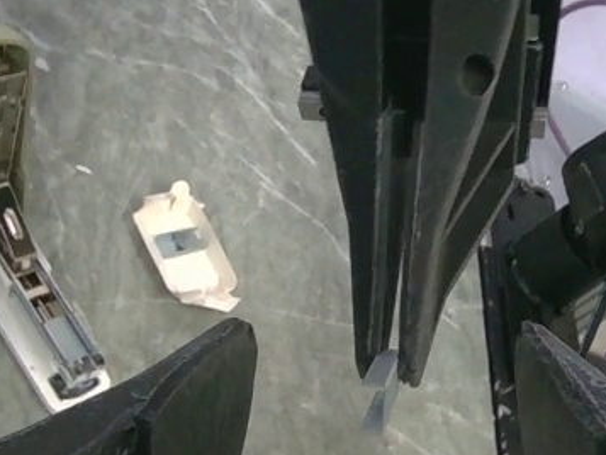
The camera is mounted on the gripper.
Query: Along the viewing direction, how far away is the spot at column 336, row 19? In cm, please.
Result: About 17.3 cm from the camera.
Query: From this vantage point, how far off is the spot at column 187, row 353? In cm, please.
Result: About 12.5 cm from the camera.
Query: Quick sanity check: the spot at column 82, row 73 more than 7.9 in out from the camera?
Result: Yes
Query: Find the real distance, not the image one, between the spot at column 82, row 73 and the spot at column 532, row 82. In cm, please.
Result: That's roughly 33.4 cm.
